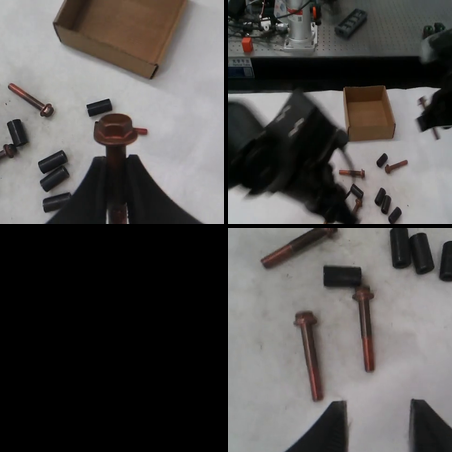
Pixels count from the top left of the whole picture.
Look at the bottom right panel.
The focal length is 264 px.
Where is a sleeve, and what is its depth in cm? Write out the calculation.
Location: (342, 276)
Edges: (323, 276), (361, 276)
Span in the image = 361 - 323 = 38 px
True span ≈ 3.3 cm
Depth = focal length * true span / span in the image = 264 * 3.3 / 38 = 22.9 cm
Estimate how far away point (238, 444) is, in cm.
20.8
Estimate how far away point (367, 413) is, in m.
0.23
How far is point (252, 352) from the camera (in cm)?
22.0
